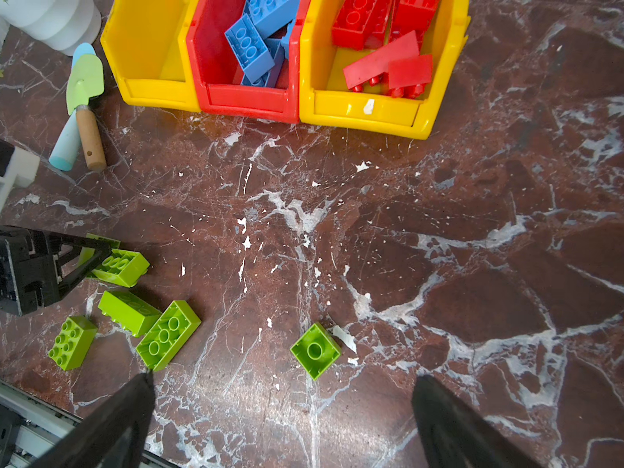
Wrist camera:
[request] Are the camera and the surface at [531, 397] separated by more than 0.1 meters?
a: No b: Yes
[reply] b: Yes
[request] Tell me the distance from the viewpoint to the surface at [149, 69].
a: 0.80 meters b: 0.52 meters c: 1.25 meters d: 0.33 meters
[reply] d: 0.33 meters
[request] Judging by depth only, is the surface at [116, 399] nearer to the viewer than the surface at [259, 195]?
a: No b: Yes
[reply] b: Yes
